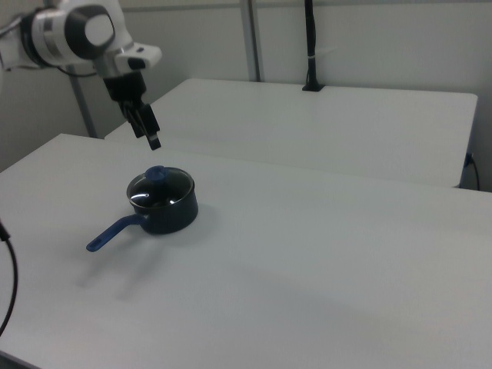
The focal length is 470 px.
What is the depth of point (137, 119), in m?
0.966
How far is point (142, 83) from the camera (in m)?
0.944
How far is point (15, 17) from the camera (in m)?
0.816
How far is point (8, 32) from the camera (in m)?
0.789
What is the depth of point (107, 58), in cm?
87.6
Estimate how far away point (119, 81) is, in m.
0.908
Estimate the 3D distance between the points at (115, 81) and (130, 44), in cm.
7.7
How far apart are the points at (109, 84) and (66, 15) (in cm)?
17.5
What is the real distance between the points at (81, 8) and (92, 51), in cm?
7.0
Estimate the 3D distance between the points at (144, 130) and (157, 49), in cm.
16.2
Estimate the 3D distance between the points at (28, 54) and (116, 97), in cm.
17.8
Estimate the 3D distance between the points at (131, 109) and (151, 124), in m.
0.052
